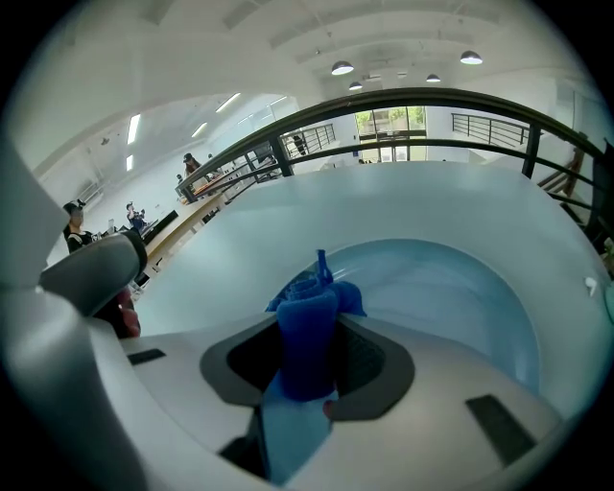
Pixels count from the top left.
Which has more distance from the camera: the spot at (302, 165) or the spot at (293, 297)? the spot at (302, 165)
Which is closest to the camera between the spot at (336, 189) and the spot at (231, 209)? the spot at (336, 189)
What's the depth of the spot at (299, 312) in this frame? 79 millimetres
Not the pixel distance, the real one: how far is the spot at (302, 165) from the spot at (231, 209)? 4177 millimetres
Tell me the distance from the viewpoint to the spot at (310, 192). 407 millimetres
